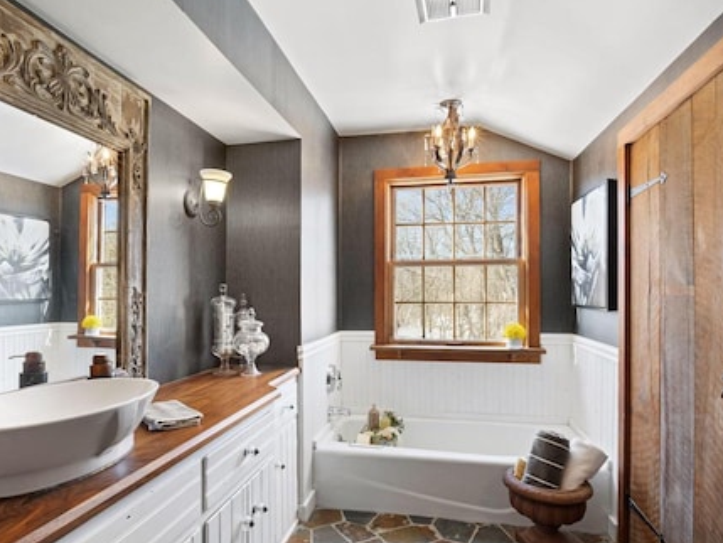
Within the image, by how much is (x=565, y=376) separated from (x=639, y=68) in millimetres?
2074

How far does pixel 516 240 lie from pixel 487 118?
3.00 feet

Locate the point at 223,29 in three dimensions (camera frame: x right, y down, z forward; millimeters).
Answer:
(-522, -904, 1752)

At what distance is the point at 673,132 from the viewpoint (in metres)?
2.01

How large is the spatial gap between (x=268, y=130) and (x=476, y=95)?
1.31m

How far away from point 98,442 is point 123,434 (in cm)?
7

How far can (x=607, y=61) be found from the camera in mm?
2230

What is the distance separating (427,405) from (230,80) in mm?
2632

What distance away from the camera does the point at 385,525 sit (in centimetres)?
260

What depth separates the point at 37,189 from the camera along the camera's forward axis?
1477 mm

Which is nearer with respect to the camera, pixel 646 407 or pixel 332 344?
pixel 646 407

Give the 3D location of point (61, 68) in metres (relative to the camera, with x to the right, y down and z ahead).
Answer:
(-1.01, -0.68, 1.54)

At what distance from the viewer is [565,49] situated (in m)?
2.24

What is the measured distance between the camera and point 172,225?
224cm

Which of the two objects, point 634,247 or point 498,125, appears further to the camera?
point 498,125

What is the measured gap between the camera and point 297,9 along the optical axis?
205 centimetres

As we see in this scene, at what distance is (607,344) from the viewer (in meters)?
2.75

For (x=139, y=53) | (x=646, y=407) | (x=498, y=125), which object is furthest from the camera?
(x=498, y=125)

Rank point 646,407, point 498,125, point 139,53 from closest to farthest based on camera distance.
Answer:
point 139,53 < point 646,407 < point 498,125

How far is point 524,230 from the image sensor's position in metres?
3.50

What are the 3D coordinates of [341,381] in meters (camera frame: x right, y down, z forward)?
(-0.16, 0.87, 3.58)

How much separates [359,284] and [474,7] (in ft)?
6.87

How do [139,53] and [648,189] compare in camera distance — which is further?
[648,189]
